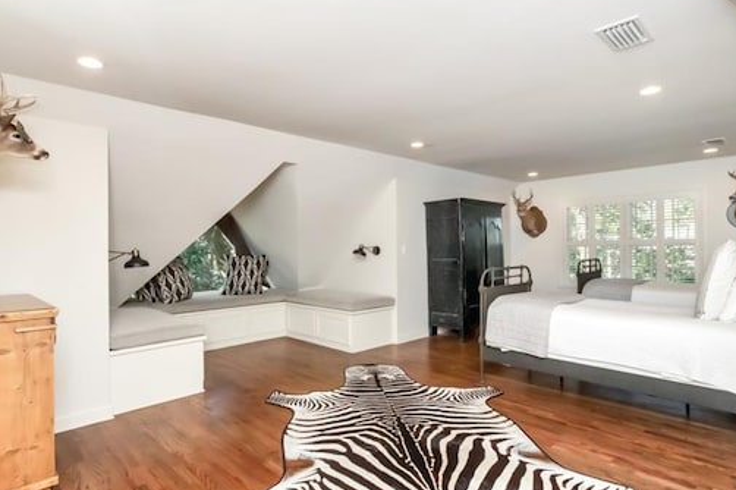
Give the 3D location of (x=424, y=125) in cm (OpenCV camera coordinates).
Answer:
(52, -113, 416)

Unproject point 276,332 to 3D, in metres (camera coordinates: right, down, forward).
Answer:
(-1.30, 1.23, 6.05)

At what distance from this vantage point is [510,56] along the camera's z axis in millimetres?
2686

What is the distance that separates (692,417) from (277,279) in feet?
16.9

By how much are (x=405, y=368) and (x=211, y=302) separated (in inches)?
103

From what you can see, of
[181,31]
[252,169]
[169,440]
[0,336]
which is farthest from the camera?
[252,169]

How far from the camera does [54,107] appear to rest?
3.06 m

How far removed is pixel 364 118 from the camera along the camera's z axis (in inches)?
154

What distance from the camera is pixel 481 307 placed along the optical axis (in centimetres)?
409

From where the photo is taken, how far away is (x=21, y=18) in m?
2.10

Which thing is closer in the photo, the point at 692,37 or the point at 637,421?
the point at 692,37

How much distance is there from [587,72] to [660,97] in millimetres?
970

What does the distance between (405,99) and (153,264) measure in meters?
3.36

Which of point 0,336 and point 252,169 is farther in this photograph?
point 252,169

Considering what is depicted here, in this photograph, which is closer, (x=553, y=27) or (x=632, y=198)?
(x=553, y=27)

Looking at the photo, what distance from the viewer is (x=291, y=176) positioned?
4971mm

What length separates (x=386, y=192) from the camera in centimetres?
578

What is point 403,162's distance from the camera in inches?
228

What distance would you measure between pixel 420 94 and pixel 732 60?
1938 mm

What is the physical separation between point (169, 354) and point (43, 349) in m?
1.64

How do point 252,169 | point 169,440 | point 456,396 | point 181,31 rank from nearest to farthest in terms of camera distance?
point 181,31
point 169,440
point 456,396
point 252,169

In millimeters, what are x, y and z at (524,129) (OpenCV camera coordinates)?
(1537, -1139, 4399)

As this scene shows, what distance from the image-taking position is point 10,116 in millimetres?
2354
